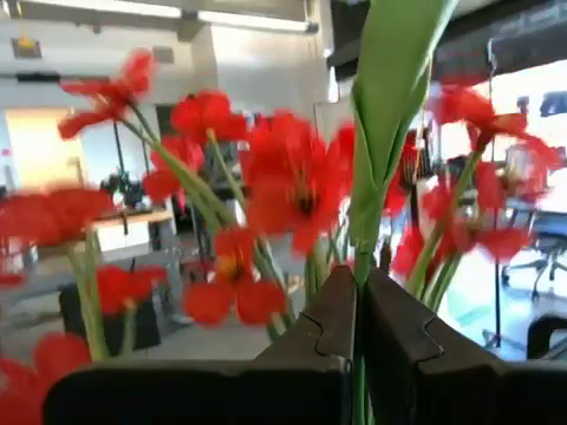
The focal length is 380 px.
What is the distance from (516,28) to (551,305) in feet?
7.757

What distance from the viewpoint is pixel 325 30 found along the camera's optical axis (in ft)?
14.676

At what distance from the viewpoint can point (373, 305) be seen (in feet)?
0.271

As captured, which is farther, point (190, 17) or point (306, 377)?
point (190, 17)

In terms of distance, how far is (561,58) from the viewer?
2872 millimetres

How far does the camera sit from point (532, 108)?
122.31 inches

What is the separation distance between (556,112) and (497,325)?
1968 millimetres

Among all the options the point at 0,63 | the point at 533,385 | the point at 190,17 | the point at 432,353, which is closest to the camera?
the point at 533,385

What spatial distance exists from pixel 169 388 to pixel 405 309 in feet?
0.167

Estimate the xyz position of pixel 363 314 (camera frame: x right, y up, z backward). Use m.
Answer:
(0.016, -0.020, -0.073)

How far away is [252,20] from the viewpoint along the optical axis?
4.221 m

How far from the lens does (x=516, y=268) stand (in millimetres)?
2889

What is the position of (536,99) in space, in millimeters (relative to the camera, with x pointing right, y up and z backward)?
(2186, 976, -3072)

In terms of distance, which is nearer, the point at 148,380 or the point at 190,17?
the point at 148,380

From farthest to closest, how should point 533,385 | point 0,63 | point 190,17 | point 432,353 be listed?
point 190,17 → point 0,63 → point 432,353 → point 533,385

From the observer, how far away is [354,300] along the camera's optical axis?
0.262 feet

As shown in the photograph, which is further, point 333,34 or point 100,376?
point 333,34

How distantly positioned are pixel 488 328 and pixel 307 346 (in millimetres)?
2526

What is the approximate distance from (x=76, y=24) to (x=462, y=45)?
3709mm

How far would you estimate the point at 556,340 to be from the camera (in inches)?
18.34

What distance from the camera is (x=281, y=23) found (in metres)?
4.299

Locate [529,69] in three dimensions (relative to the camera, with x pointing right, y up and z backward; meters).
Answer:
(2.124, 1.242, -3.078)

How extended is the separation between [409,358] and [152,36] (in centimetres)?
467.2
